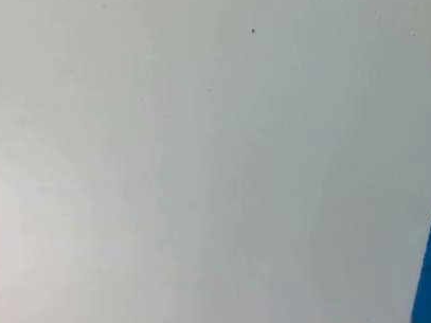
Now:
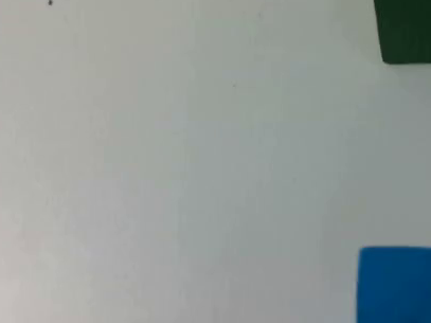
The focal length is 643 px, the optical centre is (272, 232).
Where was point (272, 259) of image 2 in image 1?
[383, 206]
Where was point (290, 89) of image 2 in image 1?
[404, 101]
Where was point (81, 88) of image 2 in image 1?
[266, 87]
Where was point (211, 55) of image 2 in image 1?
[353, 74]
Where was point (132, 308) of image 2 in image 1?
[294, 228]
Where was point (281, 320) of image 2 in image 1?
[385, 242]
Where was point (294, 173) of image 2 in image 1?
[402, 154]
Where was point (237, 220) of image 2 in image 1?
[363, 181]
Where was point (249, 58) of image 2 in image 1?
[378, 78]
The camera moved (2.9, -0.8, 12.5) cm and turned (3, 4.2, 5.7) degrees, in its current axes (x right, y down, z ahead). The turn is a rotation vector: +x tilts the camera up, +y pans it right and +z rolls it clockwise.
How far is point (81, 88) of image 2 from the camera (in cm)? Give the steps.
Match in image 1: (266, 87)
Lens distortion: small
Corrected for the turn = (266, 87) rotated by (-3, -4.2, -5.7) degrees = (206, 125)
Parallax in x = 206 - 81 = 125 px
Pixels from centre = 206 - 272 = -66 px
Depth = (focal length * move right - pixels from centre * move ahead) / parallax = (643 * 2.9 - (-66) * 12.5) / 125 = (1864.7 - (-825)) / 125 = 2689.7 / 125 = 21.5 cm
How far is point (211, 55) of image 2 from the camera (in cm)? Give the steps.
Match in image 1: (353, 74)
Lens distortion: small
Corrected for the turn = (353, 74) rotated by (-3, -4.2, -5.7) degrees = (291, 105)
Parallax in x = 291 - 211 = 80 px
Pixels from centre = 291 - 272 = 19 px
Depth = (focal length * move right - pixels from centre * move ahead) / parallax = (643 * 2.9 - 19 * 12.5) / 80 = (1864.7 - 237.5) / 80 = 1627.2 / 80 = 20.3 cm
